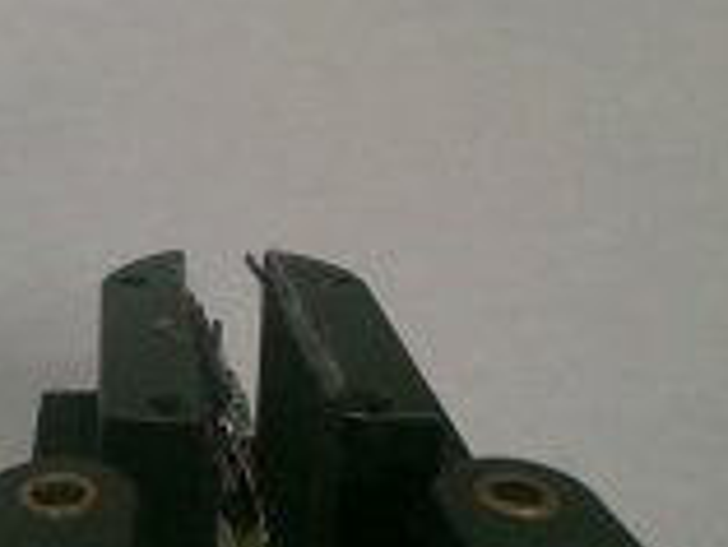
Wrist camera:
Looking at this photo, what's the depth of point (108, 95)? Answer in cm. In this image, the depth of point (108, 95) is roughly 16.0 cm.
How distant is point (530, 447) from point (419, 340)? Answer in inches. From point (419, 340) to point (530, 447) it is 0.9 in.
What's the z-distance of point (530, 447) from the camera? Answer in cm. From where the picture was taken, point (530, 447) is about 15.3 cm away.
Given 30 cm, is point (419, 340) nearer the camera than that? Yes
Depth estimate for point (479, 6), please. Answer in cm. Relative to the camera, point (479, 6) sits at a depth of 21.4 cm.
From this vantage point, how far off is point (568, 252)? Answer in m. Looking through the camera, point (568, 252) is about 0.180 m away.
